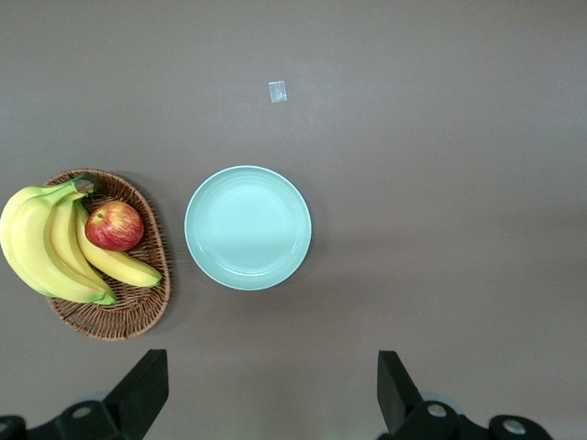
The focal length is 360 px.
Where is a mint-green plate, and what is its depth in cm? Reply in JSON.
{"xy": [248, 226], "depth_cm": 57.5}
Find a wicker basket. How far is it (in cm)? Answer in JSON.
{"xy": [138, 309], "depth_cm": 59.3}
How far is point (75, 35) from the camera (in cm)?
53.0
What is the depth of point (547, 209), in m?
0.572
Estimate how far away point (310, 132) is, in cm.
55.3
